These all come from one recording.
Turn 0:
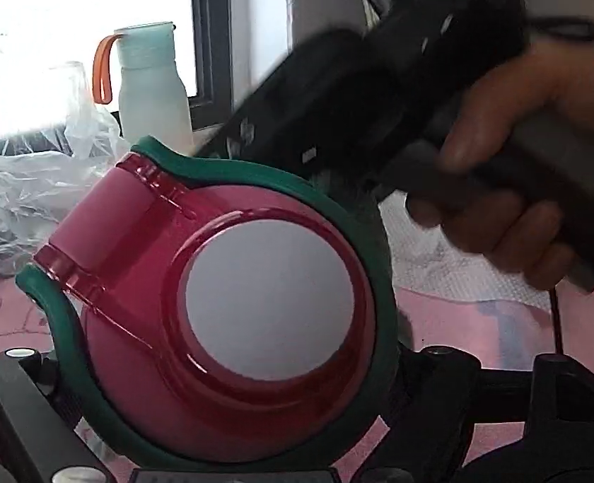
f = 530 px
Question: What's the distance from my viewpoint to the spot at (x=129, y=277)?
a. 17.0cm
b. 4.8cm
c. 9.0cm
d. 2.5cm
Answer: c

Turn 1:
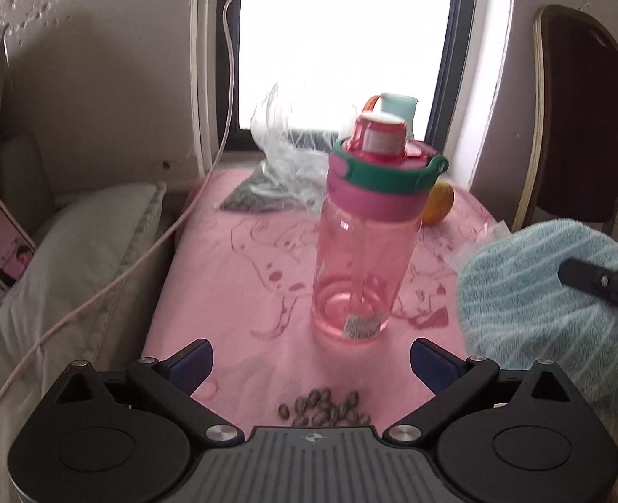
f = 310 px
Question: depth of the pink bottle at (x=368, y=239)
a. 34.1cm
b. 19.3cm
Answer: b

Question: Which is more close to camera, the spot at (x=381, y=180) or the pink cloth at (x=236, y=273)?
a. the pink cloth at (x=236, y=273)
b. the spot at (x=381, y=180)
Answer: b

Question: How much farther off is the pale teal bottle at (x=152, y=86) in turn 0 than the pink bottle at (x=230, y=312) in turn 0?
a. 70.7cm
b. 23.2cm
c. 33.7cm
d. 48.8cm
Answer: c

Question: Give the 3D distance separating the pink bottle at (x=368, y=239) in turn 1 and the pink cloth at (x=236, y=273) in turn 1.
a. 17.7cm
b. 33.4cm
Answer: a

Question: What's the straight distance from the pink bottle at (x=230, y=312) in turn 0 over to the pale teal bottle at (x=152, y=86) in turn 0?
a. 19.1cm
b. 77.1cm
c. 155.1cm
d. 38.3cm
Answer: d

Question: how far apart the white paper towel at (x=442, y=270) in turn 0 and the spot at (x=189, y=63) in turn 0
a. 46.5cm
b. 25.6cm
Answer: a

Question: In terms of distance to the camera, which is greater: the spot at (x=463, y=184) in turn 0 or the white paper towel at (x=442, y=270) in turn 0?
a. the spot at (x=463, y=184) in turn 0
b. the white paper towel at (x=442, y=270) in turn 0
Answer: b

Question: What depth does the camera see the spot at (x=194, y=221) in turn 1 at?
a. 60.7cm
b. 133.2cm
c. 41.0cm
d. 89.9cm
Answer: c

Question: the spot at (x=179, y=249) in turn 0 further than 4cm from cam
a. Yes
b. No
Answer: a

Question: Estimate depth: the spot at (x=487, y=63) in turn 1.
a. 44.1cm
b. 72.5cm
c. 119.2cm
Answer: a

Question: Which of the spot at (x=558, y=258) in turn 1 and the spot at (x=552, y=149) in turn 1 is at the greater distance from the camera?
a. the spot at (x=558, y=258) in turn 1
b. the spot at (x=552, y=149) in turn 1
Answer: b

